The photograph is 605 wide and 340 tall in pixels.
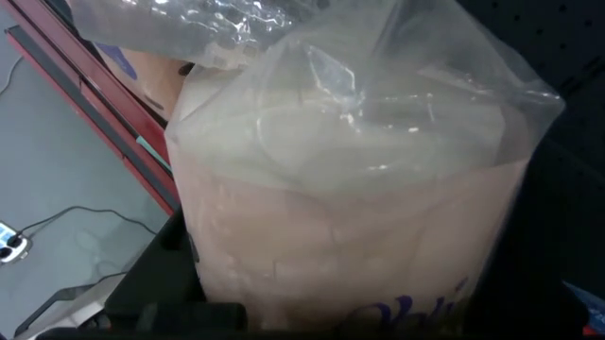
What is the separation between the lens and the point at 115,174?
4.064 feet

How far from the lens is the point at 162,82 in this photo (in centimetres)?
31.1

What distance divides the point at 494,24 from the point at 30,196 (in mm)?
1507

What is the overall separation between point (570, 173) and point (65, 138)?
153.8 centimetres

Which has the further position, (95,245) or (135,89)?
(95,245)

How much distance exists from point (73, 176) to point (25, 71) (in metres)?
0.485

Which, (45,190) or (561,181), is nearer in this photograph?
(561,181)

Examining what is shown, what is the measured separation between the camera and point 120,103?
15.49 inches

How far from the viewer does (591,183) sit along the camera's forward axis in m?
0.350

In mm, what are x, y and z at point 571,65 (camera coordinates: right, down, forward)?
(274, -104, 316)

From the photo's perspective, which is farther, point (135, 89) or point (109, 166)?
point (109, 166)

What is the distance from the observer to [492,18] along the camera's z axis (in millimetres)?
337

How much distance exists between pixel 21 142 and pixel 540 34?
1597 millimetres

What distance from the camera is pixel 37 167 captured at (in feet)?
3.892

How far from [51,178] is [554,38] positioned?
1.517 metres

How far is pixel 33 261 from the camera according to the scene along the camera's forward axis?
1119 millimetres

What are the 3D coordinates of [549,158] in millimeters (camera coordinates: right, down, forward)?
(294, -11, 367)

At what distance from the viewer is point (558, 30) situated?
1.002 ft

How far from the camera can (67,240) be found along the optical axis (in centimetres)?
115.7

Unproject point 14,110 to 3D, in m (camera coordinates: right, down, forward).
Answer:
(-1.132, -0.223, 1.213)

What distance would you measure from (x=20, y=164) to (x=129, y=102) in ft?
3.861
